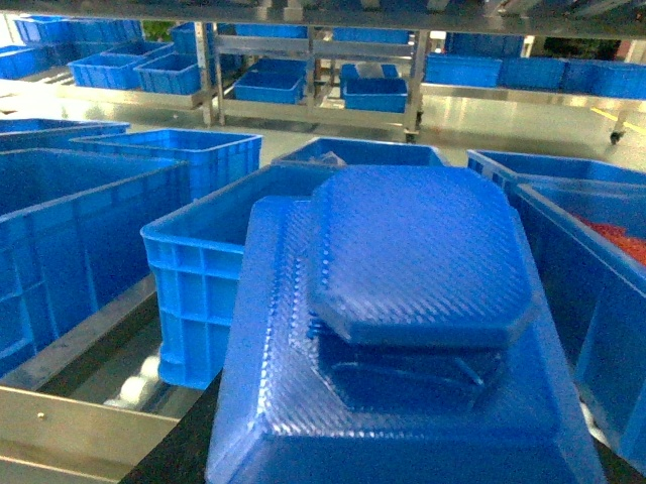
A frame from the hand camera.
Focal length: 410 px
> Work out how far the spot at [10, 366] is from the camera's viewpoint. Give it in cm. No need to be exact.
40 centimeters from the camera.
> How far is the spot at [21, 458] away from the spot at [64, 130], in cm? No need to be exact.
Approximately 90 centimeters.
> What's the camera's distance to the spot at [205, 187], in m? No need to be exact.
That's 0.88 meters.
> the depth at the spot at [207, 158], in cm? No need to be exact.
I'd say 86 centimeters.
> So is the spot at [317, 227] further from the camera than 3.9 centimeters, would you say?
Yep.
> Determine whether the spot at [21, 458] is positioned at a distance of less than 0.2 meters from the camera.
Nope.
